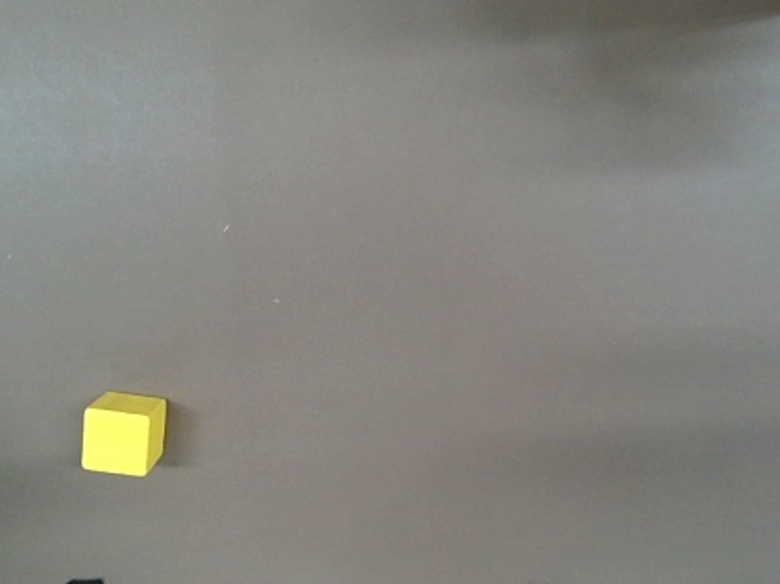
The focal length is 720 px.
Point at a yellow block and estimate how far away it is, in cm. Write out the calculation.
Pixel: (121, 424)
Edges: (119, 474), (128, 393)
Span in pixels = √((128 - 119)² + (474 - 393)²) = 81 px
True span ≈ 6.3 cm
Distance = focal length × true span / span in pixels = 720 × 6.3 / 81 = 56.0 cm
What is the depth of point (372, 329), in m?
0.571
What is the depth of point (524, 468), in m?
0.595
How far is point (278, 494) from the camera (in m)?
0.598
